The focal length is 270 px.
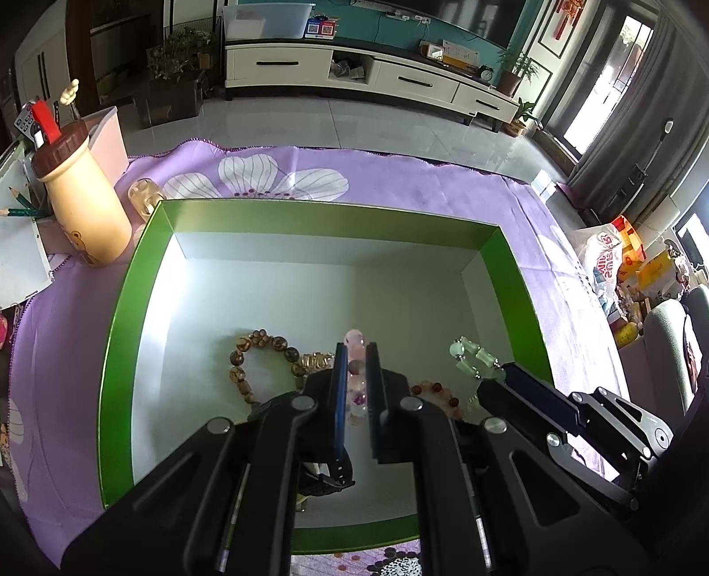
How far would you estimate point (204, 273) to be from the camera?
209 millimetres

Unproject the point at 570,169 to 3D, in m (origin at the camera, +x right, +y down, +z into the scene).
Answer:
(1.963, -1.063, 1.724)

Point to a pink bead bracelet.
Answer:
[356, 343]

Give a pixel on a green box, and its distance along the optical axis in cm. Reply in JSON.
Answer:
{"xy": [133, 284], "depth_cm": 12.8}

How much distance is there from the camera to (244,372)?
0.175 meters

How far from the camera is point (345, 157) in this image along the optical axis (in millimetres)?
334

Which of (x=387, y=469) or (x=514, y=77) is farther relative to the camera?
(x=514, y=77)

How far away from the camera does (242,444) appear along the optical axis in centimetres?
6.9

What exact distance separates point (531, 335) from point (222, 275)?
250 mm

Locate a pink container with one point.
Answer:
(108, 137)

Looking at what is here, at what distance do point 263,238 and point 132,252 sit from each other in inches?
5.95

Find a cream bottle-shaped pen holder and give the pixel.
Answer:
(81, 199)

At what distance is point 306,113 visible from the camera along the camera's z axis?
1239 mm

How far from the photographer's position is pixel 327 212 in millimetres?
183

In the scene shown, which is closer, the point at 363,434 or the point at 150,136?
the point at 363,434

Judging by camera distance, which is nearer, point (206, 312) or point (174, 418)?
point (174, 418)

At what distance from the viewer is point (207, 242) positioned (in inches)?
7.75

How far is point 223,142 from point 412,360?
124.0 cm

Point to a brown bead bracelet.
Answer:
(237, 370)

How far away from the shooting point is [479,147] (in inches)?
58.54

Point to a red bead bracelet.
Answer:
(439, 392)

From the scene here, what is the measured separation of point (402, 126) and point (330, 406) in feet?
5.367

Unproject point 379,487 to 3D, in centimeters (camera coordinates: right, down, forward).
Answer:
(1.8, 14.1, 15.4)
